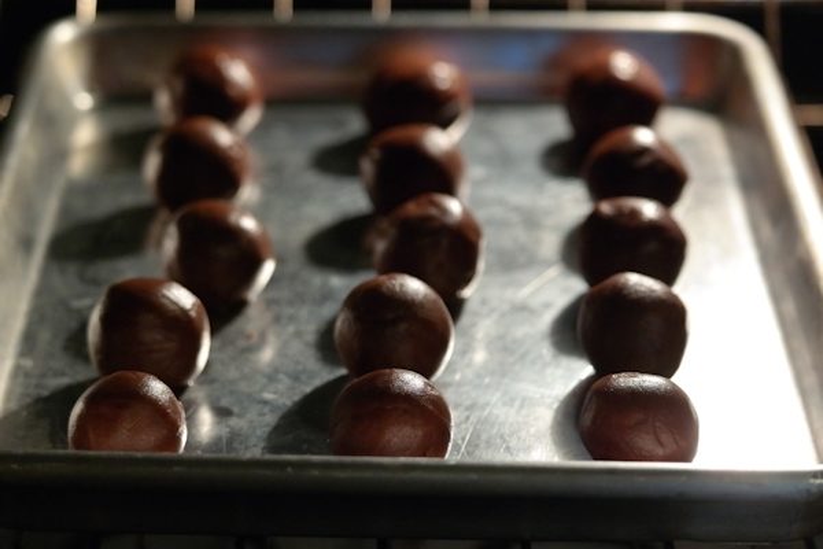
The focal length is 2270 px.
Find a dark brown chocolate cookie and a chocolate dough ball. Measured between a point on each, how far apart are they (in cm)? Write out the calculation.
Dark brown chocolate cookie: pixel (150, 331), depth ≈ 68.1 cm
Chocolate dough ball: pixel (391, 416), depth ≈ 63.7 cm
Offset in the image plane ≈ 7.6 cm
Depth offset = 68.1 - 63.7 = 4.4 cm
Distance = sqrt(offset in the image plane^2 + depth offset^2) = sqrt(7.6^2 + 4.4^2) = 8.8 cm
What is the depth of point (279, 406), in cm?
69.1
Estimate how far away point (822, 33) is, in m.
0.90
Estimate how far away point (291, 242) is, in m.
0.78
